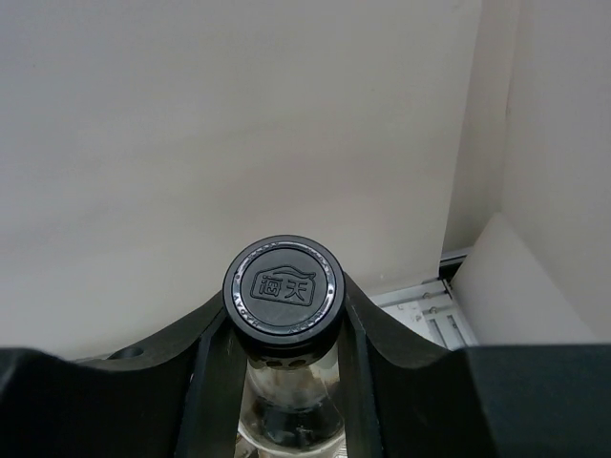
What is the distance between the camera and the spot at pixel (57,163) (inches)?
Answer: ~16 in
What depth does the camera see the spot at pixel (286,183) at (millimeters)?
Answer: ~471 mm
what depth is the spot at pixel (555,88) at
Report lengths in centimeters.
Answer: ~35 cm
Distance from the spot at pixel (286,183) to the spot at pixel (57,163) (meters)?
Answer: ~0.25 m
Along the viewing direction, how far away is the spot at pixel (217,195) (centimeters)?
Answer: ~46 cm
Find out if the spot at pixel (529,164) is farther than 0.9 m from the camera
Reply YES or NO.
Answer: NO
